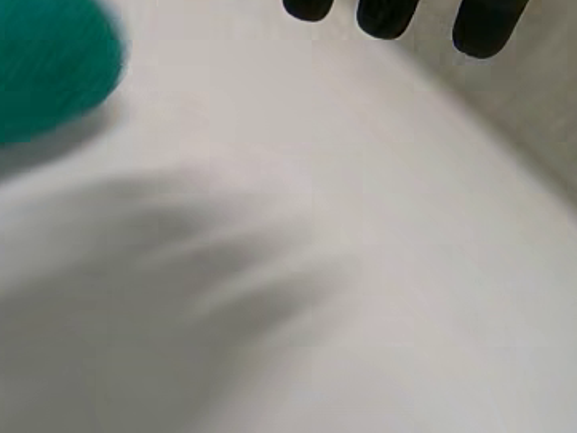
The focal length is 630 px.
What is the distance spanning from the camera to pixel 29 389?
15.4 cm

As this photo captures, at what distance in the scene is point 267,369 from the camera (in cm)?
21.2

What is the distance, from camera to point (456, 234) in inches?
15.20

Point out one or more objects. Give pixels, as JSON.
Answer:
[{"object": "green cloth", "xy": [18, 43]}]

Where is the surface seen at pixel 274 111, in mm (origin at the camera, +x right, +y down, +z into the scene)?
(-9, -60, 359)

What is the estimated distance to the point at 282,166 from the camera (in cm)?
31.7

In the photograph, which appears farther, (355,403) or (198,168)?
(198,168)

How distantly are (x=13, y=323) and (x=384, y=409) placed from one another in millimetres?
135

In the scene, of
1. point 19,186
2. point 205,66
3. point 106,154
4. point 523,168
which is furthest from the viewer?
point 523,168

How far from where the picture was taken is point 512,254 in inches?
16.35

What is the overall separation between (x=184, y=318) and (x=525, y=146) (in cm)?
50.8

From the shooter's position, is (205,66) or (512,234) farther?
(512,234)

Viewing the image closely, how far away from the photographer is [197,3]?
409 mm

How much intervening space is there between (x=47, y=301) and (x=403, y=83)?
1.437 ft

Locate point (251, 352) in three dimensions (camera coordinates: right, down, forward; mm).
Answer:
(-13, 46, 213)

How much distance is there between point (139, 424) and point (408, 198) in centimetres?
24.9

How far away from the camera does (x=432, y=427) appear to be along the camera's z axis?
24.3cm

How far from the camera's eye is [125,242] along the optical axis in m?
0.213
